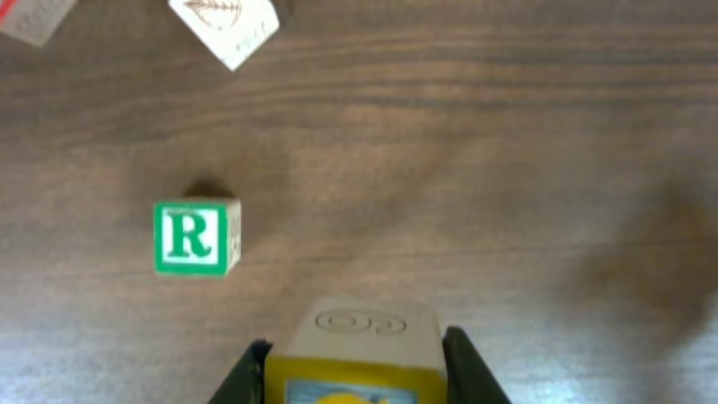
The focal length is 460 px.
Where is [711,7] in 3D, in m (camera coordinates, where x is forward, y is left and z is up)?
(0.222, -0.169, 0.093)

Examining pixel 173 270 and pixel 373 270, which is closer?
pixel 173 270

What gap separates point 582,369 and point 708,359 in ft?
0.218

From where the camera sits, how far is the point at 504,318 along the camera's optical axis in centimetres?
22.8

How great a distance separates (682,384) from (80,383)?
302 mm

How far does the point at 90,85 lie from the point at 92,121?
0.017 meters

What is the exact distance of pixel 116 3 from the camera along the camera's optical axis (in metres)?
0.204

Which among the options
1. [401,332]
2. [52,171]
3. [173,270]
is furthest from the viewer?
[52,171]

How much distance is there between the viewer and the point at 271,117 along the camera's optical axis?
0.213m

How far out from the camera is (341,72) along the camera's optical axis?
213 millimetres

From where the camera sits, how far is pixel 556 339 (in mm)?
230

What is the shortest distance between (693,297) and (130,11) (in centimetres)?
30.6

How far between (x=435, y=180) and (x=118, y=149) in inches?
5.90

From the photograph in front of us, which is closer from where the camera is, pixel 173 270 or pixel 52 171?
pixel 173 270

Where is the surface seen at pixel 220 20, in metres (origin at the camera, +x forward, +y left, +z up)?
(0.179, 0.055, 0.072)

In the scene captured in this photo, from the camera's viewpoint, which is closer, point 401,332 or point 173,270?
point 401,332

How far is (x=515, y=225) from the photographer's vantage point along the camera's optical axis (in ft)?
0.736

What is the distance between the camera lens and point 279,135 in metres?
0.214

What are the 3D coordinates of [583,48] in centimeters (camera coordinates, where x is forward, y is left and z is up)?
(22.0, -10.7, 7.3)

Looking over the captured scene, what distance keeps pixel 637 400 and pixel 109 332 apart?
10.48 inches

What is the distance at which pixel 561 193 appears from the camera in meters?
0.224

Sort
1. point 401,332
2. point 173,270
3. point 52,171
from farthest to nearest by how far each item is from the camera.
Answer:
point 52,171, point 173,270, point 401,332

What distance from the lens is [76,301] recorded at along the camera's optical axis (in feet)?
0.701
